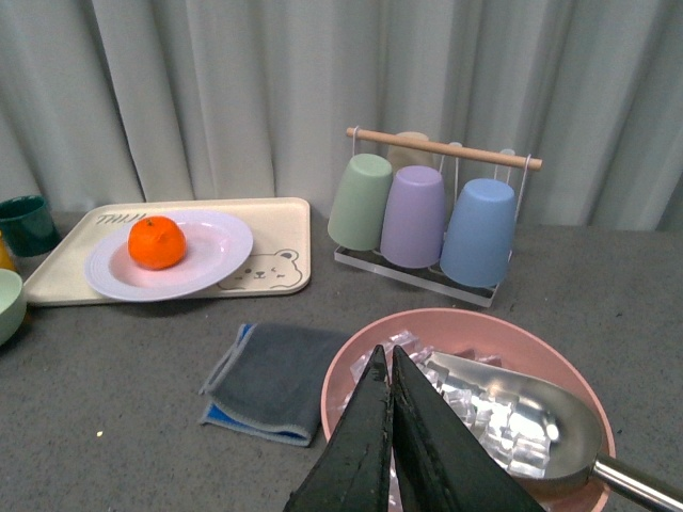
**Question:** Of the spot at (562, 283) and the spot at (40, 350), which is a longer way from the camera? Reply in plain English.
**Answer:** I think the spot at (562, 283).

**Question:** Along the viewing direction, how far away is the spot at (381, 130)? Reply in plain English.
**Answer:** 69.2 centimeters from the camera.

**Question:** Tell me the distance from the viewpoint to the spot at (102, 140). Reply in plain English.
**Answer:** Estimated at 67.9 centimeters.

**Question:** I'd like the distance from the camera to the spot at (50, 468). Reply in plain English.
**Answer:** The spot at (50, 468) sits about 36.6 centimeters away.

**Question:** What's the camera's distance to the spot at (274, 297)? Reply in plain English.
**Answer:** Around 56.3 centimeters.

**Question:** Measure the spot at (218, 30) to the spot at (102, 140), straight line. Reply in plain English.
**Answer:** Straight line: 26.6 centimeters.

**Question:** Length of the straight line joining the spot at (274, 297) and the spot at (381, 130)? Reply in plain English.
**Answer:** About 32.8 centimeters, straight-line.

